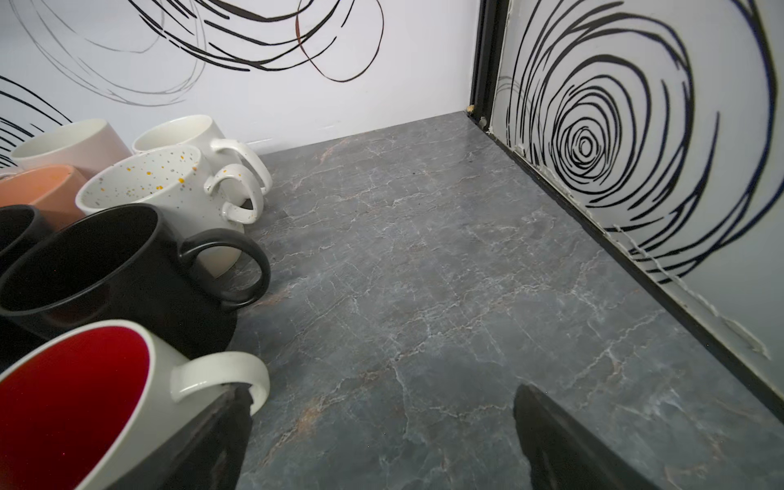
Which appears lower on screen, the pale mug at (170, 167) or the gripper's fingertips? the gripper's fingertips
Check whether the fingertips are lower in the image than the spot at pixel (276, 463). no
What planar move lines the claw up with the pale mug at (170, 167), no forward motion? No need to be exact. 196 millimetres left, 31 millimetres up
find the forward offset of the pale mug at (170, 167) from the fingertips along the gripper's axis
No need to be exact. 199 millimetres
